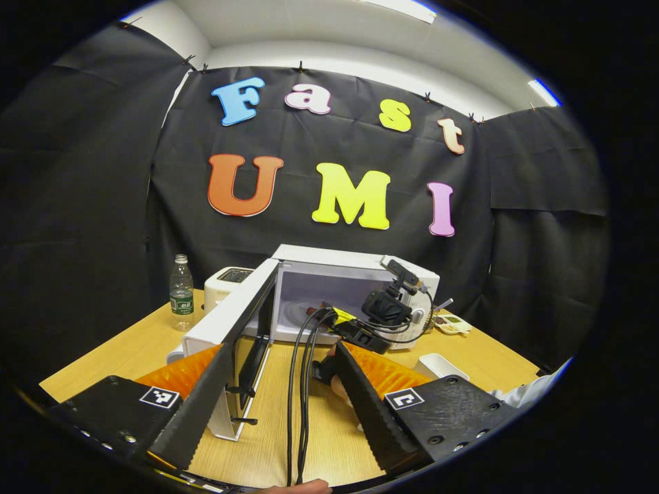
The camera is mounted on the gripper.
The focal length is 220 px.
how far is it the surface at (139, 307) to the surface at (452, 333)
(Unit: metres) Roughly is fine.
1.20 m
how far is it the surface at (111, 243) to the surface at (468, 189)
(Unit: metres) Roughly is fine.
1.64 m
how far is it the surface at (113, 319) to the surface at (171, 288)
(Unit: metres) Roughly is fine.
0.50 m
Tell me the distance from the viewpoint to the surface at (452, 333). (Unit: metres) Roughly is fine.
0.61 m
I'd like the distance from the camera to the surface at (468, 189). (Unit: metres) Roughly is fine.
0.98 m
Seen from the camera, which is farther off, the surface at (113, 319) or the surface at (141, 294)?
The surface at (141, 294)
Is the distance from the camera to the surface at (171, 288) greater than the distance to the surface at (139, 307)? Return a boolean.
False
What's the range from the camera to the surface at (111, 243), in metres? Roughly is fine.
0.49 m
